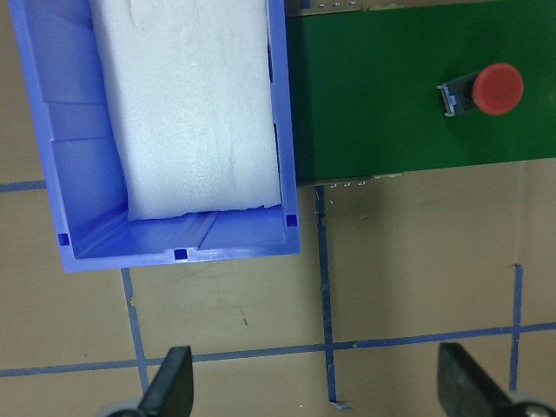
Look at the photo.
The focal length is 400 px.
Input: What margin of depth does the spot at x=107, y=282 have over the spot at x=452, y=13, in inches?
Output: 4.8
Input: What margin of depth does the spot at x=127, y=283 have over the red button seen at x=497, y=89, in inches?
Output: 5.9
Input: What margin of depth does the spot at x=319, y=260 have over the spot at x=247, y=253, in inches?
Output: 5.9
